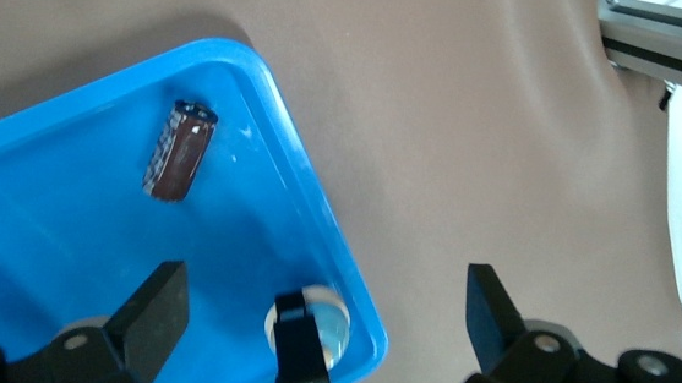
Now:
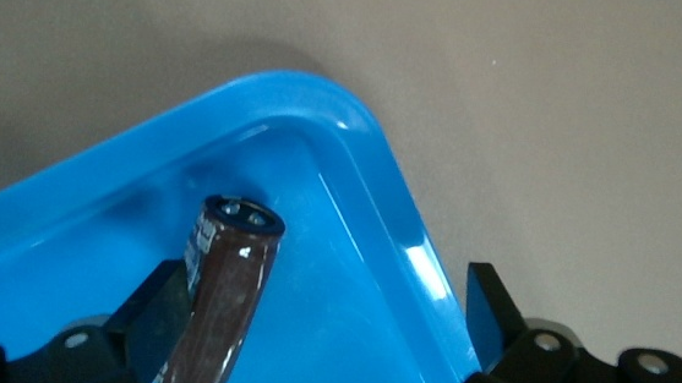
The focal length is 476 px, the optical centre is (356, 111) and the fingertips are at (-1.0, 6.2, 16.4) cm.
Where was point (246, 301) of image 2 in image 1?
[196, 155]
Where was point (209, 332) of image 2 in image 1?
[176, 169]
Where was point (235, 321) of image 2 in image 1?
[190, 165]
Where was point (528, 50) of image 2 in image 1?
[369, 28]
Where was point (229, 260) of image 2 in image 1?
[187, 133]
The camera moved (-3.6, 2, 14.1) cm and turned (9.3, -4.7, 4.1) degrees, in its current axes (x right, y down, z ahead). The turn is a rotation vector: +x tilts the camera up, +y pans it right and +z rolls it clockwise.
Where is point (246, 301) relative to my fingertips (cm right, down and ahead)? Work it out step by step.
Match in image 1: (196, 155)
Lens distortion: small
Corrected for the turn = (196, 155) rotated by (-9.3, 4.7, -4.1) degrees = (241, 243)
Parallax in y = 243 - 301 = -58 px
Pixels from centre = 243 - 111 = 132 px
Depth = (focal length * move down - pixels from centre * move ahead) / parallax = (476 * 2 - 132 * 14.1) / (-58) = (952 - 1861.2) / (-58) = -909.2 / (-58) = 15.7 cm
Right of the camera = (x - centre x) * depth / focal length = (246 - 356) * 15.7 / 476 = -3.6 cm
Down from the camera = (y - centre y) * depth / focal length = (301 - 111) * 15.7 / 476 = 6.3 cm
From the fingertips = (right, down, depth) - fingertips = (-3.6, 6.3, 15.7) - (-1.0, 6.2, 16.4) = (-2.6, 0.1, -0.7) cm
Between the fingers? maybe
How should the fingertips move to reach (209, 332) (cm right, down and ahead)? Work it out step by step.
Match in image 1: (176, 169)
Lens distortion: small
Corrected for the turn = (176, 169) rotated by (-9.3, 4.7, -4.1) degrees = (221, 259)
Parallax in y = 259 - 332 = -73 px
Pixels from centre = 259 - 111 = 148 px
Depth = (focal length * move down - pixels from centre * move ahead) / parallax = (476 * 2 - 148 * 14.1) / (-73) = (952 - 2086.8) / (-73) = -1134.8 / (-73) = 15.5 cm
Right of the camera = (x - centre x) * depth / focal length = (209 - 356) * 15.5 / 476 = -4.8 cm
Down from the camera = (y - centre y) * depth / focal length = (332 - 111) * 15.5 / 476 = 7.2 cm
From the fingertips = (right, down, depth) - fingertips = (-4.8, 7.2, 15.5) - (-1.0, 6.2, 16.4) = (-3.8, 1.0, -0.9) cm
Between the fingers? maybe
